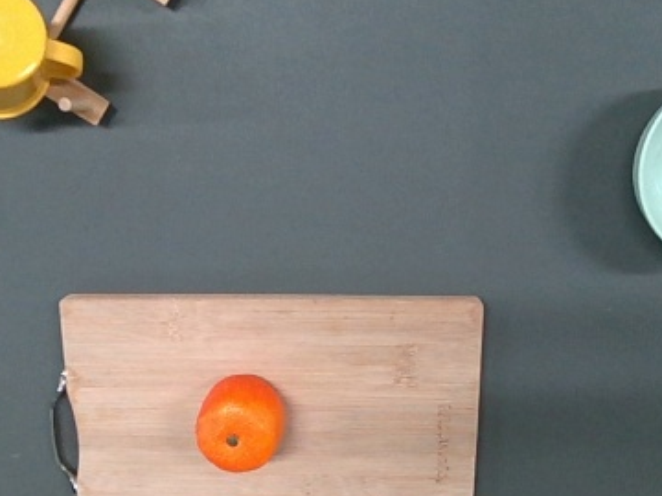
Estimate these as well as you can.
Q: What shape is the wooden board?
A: The wooden board is rectangular with slightly rounded corners.
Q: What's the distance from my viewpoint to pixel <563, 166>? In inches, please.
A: ~21.3 inches
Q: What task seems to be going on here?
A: Possibly picking up or placing the orange fruit.
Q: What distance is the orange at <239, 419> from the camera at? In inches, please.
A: ~20.0 inches
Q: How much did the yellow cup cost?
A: Can't tell from the photo.
